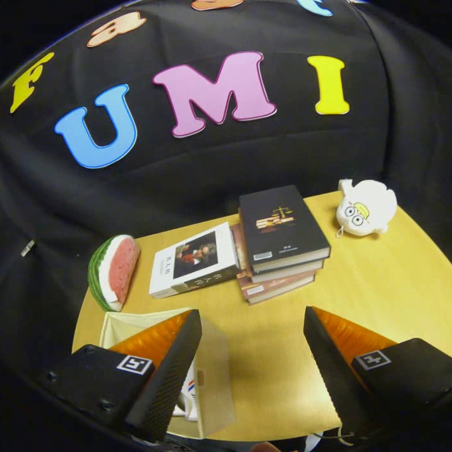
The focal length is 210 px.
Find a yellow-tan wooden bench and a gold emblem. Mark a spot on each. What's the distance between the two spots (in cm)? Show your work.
Yellow-tan wooden bench: pixel (386, 293), depth ~ 38.4 cm
Gold emblem: pixel (276, 221), depth ~ 48.3 cm
Gap across the image ~ 31.2 cm
Depth gap = 48.3 - 38.4 = 9.9 cm
Total distance = sqrt(gap across the image**2 + depth gap**2) = sqrt(31.2**2 + 9.9**2) = 32.7 cm
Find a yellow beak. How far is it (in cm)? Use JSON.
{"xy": [364, 208], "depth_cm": 49.1}
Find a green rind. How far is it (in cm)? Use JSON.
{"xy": [94, 271], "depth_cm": 46.9}
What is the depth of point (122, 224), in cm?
74.8
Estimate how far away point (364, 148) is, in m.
0.770
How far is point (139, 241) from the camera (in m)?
0.740
